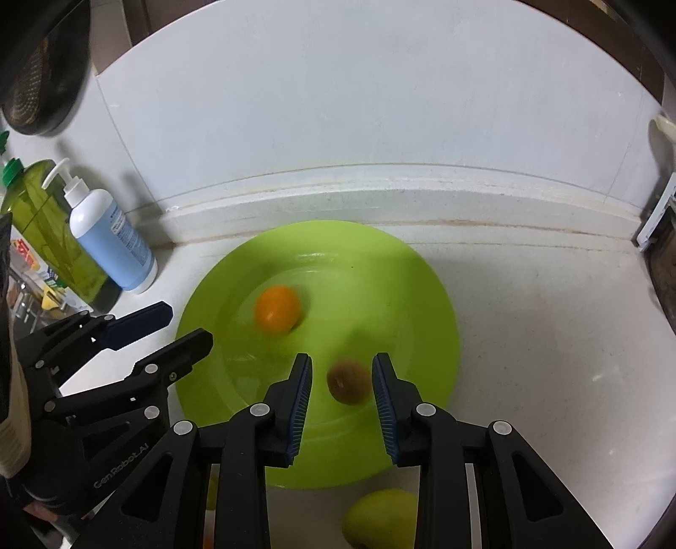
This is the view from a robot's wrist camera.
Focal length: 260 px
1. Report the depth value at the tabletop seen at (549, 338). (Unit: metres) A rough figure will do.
0.17
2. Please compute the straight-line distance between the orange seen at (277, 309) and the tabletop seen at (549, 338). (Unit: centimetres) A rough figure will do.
23
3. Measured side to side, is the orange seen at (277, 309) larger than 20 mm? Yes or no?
yes
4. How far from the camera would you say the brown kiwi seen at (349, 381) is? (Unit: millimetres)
133
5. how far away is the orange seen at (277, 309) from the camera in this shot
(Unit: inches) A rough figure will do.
7
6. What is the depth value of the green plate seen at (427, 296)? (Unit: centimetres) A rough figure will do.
19
